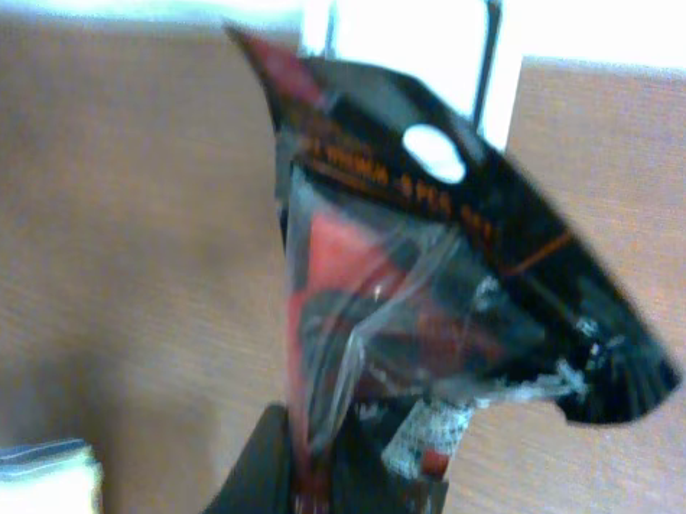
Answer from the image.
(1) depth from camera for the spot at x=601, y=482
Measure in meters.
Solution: The z-distance from the camera to the spot at x=601, y=482 is 0.222 m.
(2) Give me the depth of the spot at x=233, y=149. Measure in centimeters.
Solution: The spot at x=233, y=149 lies at roughly 30.2 cm from the camera.
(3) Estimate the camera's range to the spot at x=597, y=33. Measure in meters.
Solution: From the lens, the spot at x=597, y=33 is about 0.257 m away.
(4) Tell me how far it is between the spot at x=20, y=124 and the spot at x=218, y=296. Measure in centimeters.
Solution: Measured in 3D, the distance from the spot at x=20, y=124 to the spot at x=218, y=296 is 22.7 cm.
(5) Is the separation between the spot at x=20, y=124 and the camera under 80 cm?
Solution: yes
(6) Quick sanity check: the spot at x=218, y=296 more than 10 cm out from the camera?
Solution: yes
